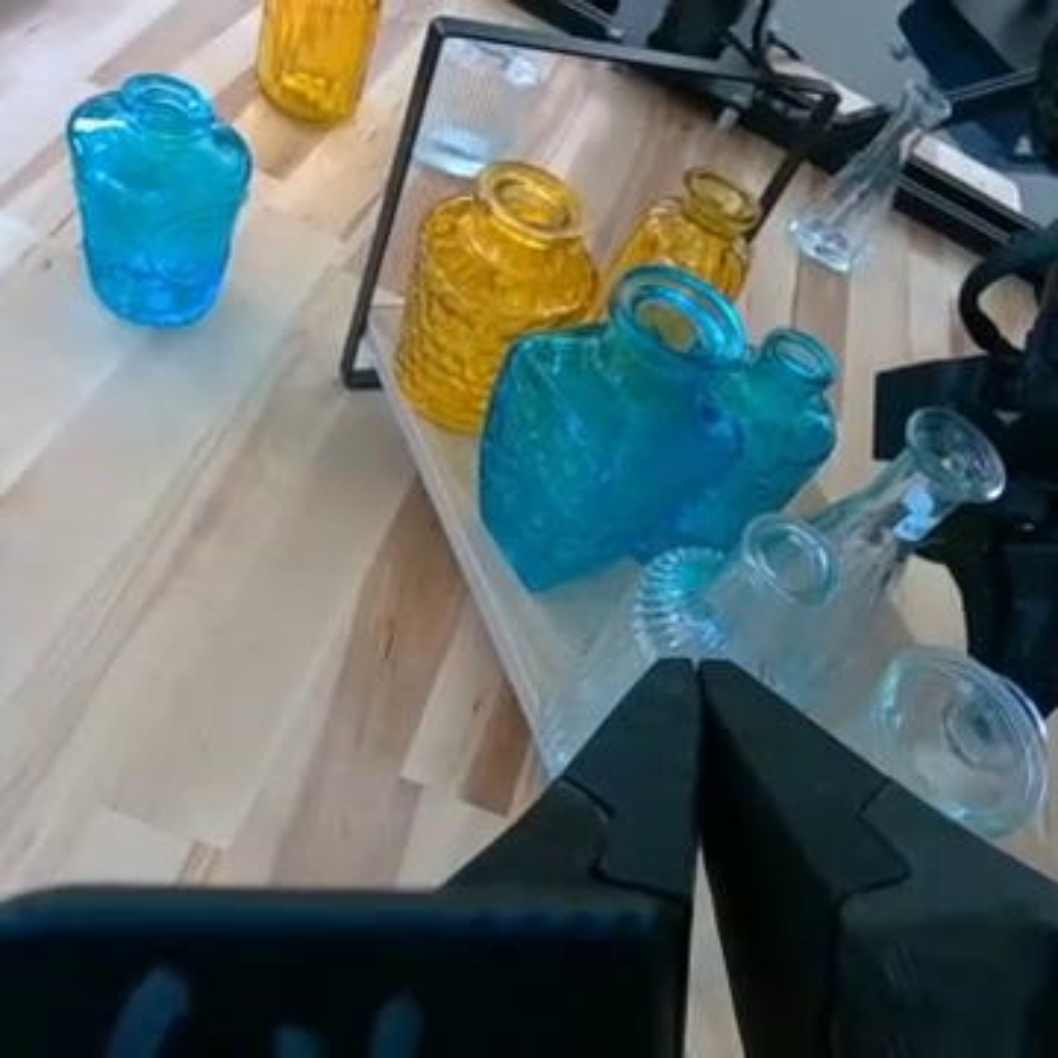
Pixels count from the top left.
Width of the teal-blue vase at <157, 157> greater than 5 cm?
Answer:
yes
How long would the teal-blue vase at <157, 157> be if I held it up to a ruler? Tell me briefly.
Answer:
Looks like 10.1 cm.
